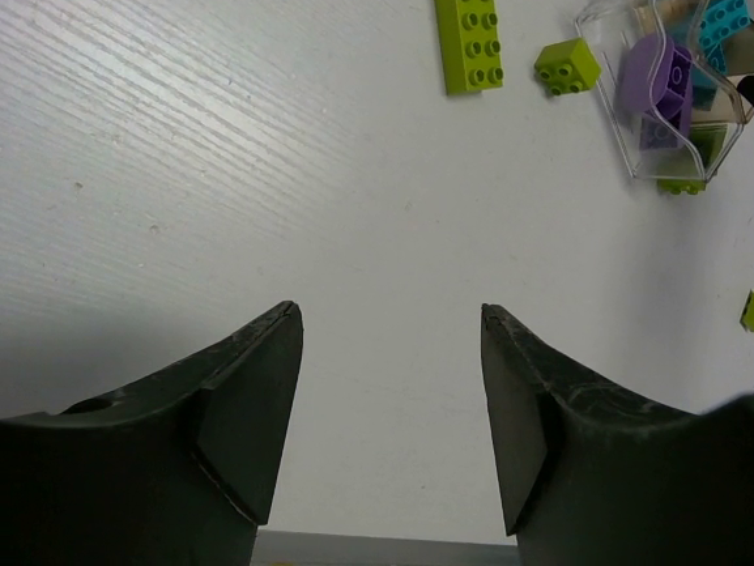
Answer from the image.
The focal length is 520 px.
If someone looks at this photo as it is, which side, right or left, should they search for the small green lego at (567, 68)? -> Right.
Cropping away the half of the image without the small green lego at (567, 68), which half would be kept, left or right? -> Right.
